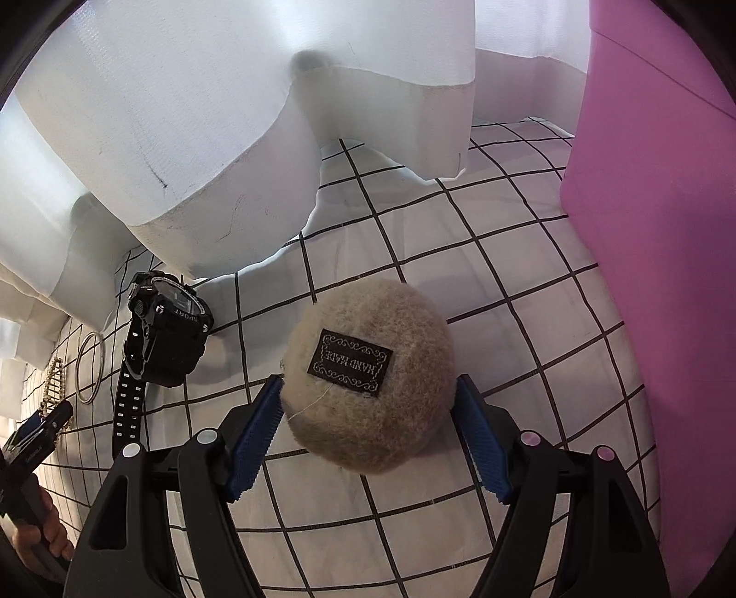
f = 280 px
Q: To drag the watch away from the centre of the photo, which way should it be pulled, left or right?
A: Left
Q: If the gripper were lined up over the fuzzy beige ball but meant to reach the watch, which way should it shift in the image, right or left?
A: Left
